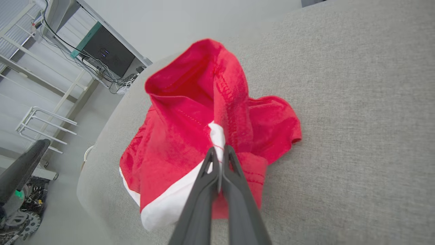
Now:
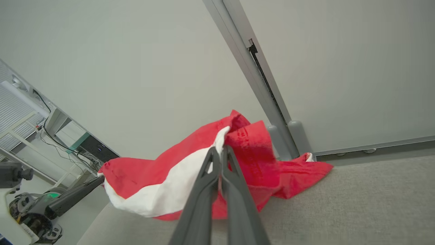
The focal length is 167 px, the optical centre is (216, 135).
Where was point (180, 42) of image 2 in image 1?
out of view
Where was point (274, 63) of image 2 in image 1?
out of view
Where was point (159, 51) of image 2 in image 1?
out of view
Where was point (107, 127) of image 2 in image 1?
[120, 10]
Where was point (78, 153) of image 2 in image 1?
[82, 59]
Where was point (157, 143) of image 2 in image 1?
[175, 30]
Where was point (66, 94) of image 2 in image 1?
out of view
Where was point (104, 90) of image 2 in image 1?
out of view
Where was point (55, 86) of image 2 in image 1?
out of view
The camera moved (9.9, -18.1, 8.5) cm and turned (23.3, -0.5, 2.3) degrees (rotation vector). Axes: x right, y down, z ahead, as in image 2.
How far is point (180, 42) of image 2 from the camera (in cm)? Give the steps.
In image 1: out of view, so can't triangulate
Depth ≈ 46.2 cm
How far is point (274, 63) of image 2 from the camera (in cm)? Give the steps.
In image 1: out of view, so can't triangulate
Depth ≈ 41.7 cm
